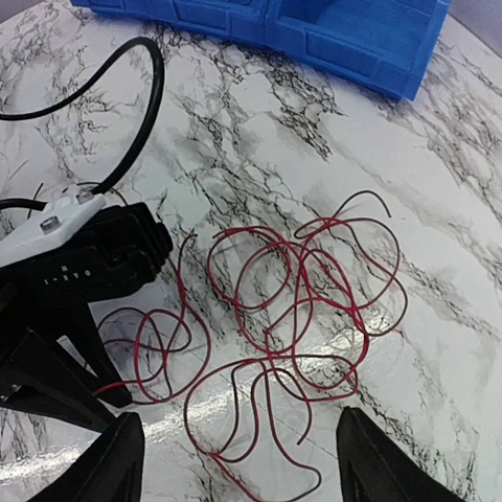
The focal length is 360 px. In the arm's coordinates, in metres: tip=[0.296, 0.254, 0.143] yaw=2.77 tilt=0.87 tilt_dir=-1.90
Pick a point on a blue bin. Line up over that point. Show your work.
Blue bin: at (396, 36)
Spot straight below the gripper: (251, 413)
Gap right in the picture ≈ 0.185 m
Gap up in the picture ≈ 0.376 m
Picture right, in the arm's axes = (cos(yaw), sin(yaw)) = (cos(2.77), sin(2.77)) = (-0.932, 0.363)
Picture up, in the arm's axes = (-sin(yaw), cos(yaw)) = (-0.363, -0.932)
Move = gap right × picture right + gap up × picture up = 0.185 × (-0.932, 0.363) + 0.376 × (-0.363, -0.932) = (-0.309, -0.283) m
Goal = tip + move = (0.296, 0.254) + (-0.309, -0.283) = (-0.013, -0.029) m
Length of the move = √((-0.309)² + (-0.283)²) = 0.419 m
Lined up before moving (within 0.02 m)? 0.419 ≥ 0.02, so no
